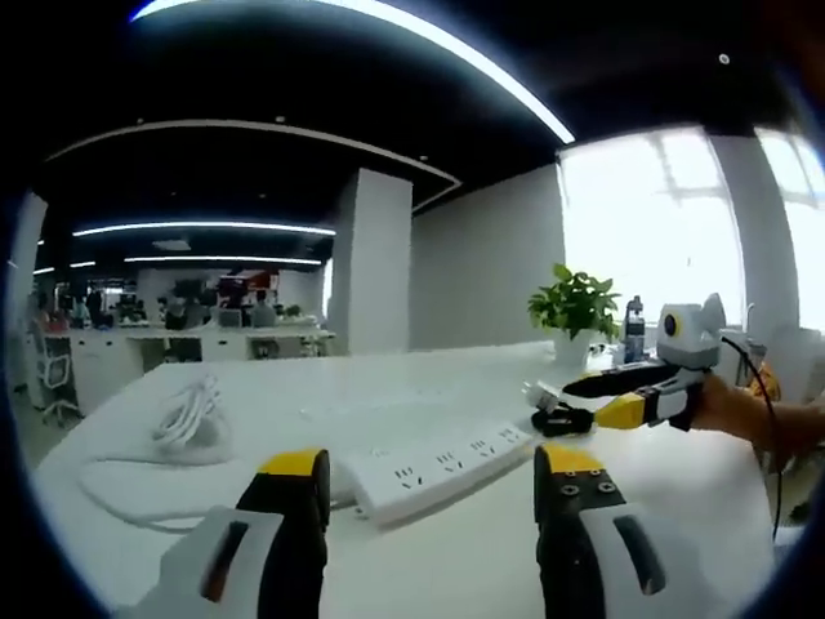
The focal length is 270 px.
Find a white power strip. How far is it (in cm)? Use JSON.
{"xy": [400, 484], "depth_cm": 19.1}
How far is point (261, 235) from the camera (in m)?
4.23
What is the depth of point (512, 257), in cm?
276.2
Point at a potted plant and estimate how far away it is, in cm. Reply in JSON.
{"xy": [574, 306], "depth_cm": 83.3}
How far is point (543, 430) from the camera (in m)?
0.34
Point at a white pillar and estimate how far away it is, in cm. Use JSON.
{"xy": [370, 252], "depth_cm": 273.4}
